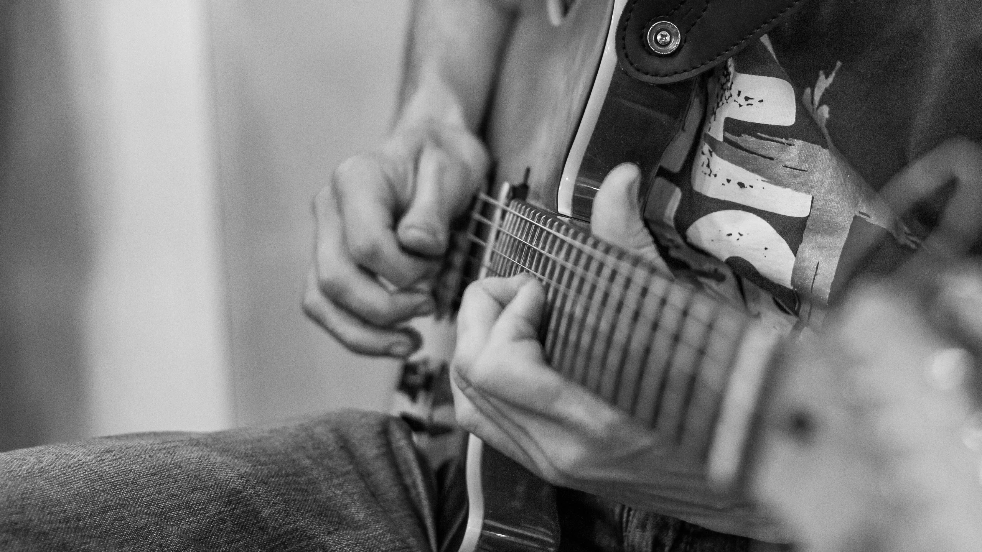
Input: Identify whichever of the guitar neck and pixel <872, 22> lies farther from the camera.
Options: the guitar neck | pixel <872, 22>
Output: pixel <872, 22>
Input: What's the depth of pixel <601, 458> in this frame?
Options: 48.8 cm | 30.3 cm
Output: 48.8 cm
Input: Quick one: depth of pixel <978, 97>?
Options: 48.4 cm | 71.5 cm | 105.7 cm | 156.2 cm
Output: 48.4 cm
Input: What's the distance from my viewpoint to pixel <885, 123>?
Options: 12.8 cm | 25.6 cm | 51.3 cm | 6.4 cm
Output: 51.3 cm
